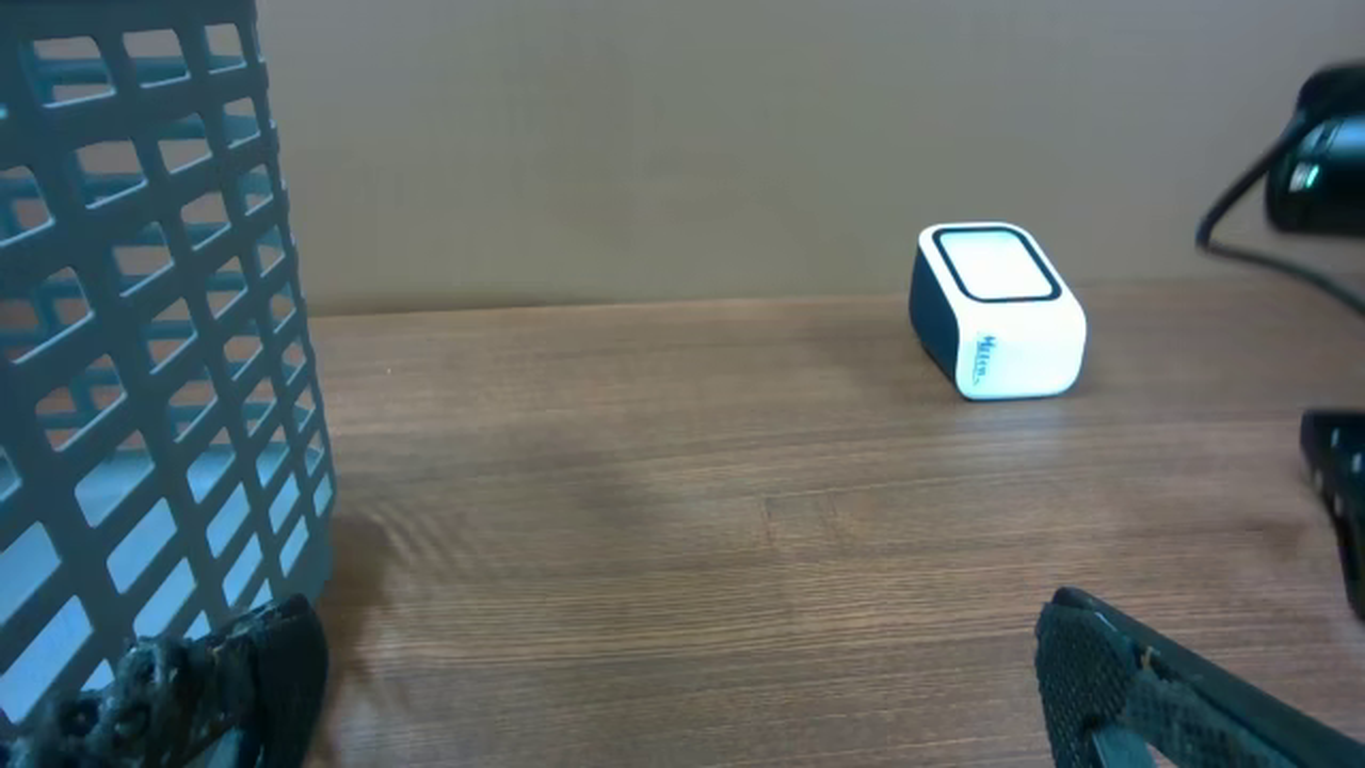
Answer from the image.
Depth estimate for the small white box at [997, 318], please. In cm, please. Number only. 45.0
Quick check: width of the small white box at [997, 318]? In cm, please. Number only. 12.0
